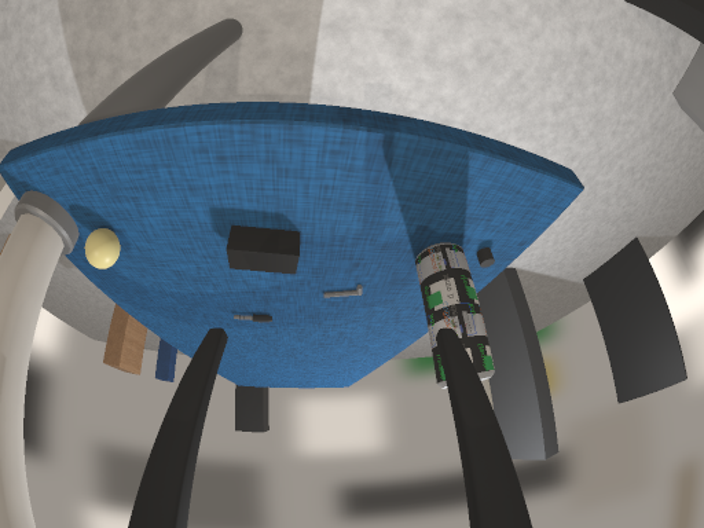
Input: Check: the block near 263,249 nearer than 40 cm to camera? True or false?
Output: True
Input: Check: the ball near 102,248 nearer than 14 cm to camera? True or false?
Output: False
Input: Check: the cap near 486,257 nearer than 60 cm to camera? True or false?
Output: True
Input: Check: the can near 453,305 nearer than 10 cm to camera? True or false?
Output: False
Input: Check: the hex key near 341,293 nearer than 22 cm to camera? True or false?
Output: False
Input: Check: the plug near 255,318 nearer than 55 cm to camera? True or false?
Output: True
